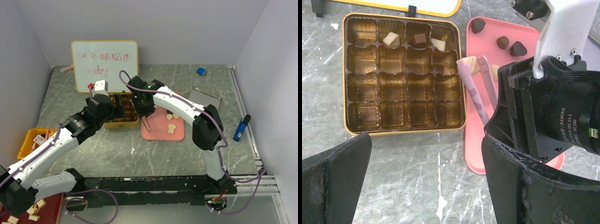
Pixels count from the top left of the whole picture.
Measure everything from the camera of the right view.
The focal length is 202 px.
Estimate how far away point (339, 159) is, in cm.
10.0
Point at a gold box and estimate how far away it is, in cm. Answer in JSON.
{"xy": [393, 88], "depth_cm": 34.2}
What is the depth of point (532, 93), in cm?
16.3
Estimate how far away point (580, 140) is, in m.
0.15
